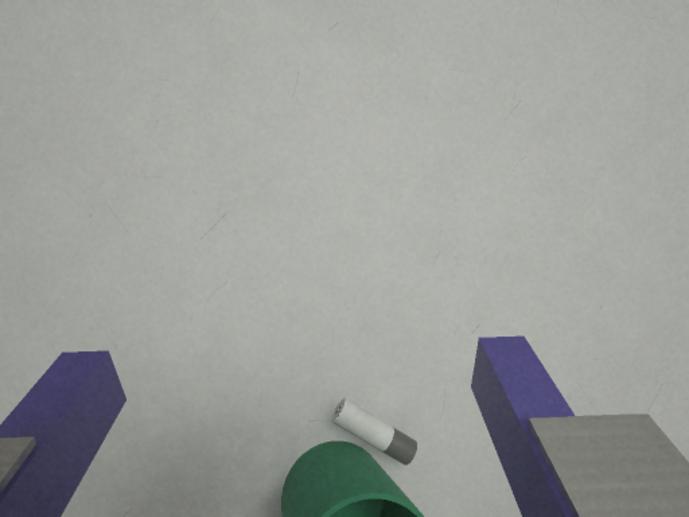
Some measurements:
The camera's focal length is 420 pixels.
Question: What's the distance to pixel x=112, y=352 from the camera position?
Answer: 32.0 cm

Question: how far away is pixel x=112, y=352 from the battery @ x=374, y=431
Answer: 21.2 cm

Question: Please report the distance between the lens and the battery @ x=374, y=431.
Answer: 32.9 cm

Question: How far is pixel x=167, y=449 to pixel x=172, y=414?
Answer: 2.5 cm

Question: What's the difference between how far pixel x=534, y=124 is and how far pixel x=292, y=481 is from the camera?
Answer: 12.4 cm

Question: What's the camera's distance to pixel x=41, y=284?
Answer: 31.8 cm

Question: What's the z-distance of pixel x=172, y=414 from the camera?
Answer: 32.2 cm

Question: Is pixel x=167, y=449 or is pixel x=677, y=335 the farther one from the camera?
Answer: pixel x=677, y=335

